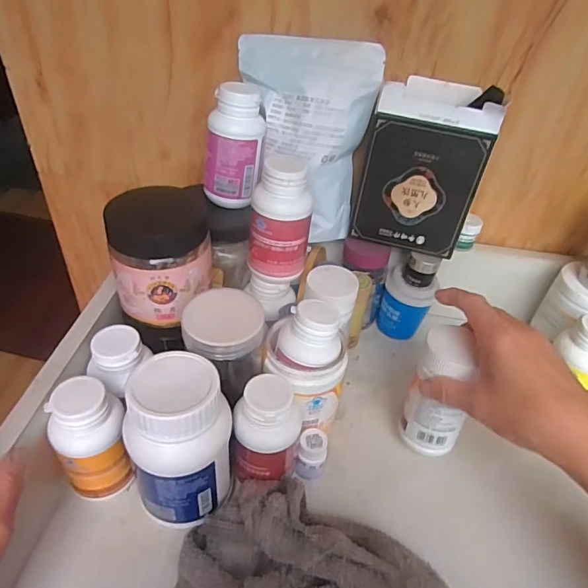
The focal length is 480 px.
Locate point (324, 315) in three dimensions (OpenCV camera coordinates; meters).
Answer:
(0.025, 0.018, 0.390)

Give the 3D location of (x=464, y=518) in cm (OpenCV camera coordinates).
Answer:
(14.7, 19.4, 41.1)

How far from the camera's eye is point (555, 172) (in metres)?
0.487

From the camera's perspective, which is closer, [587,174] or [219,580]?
[219,580]

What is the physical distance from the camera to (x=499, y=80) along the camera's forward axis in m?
0.440

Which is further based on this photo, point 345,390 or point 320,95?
point 345,390

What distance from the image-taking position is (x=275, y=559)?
0.333m

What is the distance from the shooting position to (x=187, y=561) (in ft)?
1.110

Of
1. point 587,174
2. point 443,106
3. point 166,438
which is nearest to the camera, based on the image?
point 166,438

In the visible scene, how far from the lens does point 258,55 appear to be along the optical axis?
44.5 cm

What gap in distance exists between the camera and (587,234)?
524 mm

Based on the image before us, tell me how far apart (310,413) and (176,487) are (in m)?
0.125

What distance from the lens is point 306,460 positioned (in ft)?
1.332

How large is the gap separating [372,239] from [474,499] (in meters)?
0.265

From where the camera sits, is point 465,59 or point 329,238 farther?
point 329,238

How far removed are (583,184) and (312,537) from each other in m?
0.434

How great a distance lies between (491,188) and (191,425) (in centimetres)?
39.6

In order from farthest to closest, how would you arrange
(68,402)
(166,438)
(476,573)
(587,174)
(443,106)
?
(587,174) > (443,106) > (476,573) > (68,402) > (166,438)

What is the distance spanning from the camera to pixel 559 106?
0.445 m

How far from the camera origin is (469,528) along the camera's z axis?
0.405m

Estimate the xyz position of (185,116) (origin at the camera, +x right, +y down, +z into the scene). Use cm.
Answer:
(-11.5, -18.8, 50.5)

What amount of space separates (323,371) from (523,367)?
0.479ft

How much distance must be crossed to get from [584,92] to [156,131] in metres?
0.422
